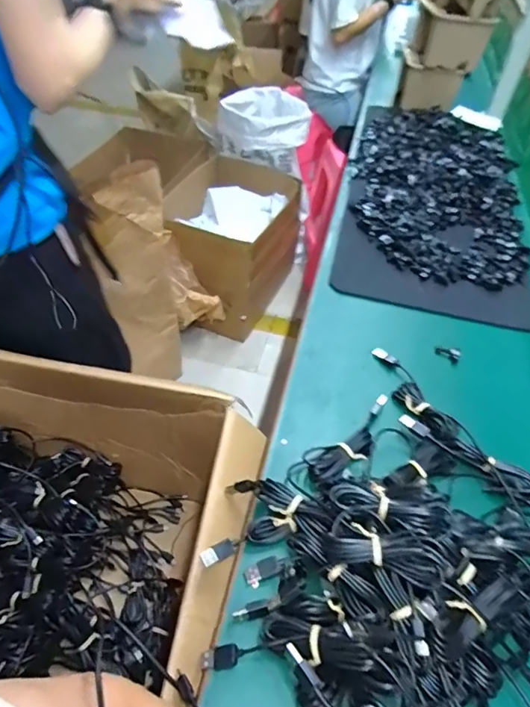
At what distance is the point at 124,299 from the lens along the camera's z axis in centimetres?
127.2

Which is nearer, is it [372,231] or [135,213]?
[372,231]

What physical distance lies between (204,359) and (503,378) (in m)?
1.125

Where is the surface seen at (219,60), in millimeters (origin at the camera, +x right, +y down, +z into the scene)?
(-228, -1451, 2405)

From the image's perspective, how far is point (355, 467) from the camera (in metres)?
0.520

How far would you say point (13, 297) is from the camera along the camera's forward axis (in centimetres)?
71.0

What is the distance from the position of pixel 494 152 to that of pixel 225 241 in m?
0.686

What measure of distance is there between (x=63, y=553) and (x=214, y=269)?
0.947 metres

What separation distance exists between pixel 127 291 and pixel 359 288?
28.71 inches

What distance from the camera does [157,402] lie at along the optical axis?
0.619 meters

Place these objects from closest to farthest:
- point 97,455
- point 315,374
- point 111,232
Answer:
point 315,374 → point 97,455 → point 111,232

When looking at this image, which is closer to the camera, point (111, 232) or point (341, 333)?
point (341, 333)

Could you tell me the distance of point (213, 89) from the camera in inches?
97.20

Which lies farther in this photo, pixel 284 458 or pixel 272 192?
pixel 272 192

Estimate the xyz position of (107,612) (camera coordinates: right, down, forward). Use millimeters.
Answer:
(-195, 321, 615)

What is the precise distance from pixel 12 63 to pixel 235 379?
3.913 feet

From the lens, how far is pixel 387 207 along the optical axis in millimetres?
852

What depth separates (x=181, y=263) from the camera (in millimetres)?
1502

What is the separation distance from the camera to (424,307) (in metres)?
0.727

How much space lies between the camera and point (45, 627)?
575mm

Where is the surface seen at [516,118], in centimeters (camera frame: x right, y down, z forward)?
(76.0, -71.1, 150.5)

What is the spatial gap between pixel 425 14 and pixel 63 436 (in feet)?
4.010

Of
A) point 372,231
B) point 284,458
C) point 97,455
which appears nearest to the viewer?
point 284,458
